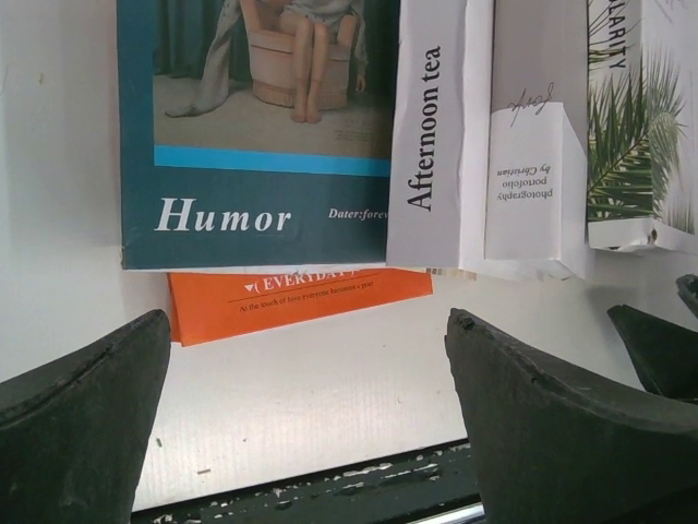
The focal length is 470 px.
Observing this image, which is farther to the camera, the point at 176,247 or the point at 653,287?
the point at 653,287

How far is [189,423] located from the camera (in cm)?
29.6

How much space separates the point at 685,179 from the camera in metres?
0.418

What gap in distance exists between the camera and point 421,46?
266 mm

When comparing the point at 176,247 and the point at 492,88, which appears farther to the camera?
the point at 492,88

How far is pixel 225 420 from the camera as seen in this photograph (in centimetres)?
30.6

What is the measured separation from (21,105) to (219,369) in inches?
7.98

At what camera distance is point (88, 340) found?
0.274m

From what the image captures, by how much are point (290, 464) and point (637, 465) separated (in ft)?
0.956

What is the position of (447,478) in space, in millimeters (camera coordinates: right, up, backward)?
(77, -171, -374)

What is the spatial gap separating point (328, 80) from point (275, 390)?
0.204 metres

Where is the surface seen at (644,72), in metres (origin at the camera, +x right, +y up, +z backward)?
(0.202, 0.130, -0.337)

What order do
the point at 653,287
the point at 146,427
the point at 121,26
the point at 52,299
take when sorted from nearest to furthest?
the point at 146,427, the point at 121,26, the point at 52,299, the point at 653,287

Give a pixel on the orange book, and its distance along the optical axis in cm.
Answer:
[300,298], 30.0 cm

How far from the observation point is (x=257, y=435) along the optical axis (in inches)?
12.39

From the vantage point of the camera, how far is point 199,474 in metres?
0.298

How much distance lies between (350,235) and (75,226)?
168 mm

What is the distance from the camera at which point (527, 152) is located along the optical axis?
0.879ft
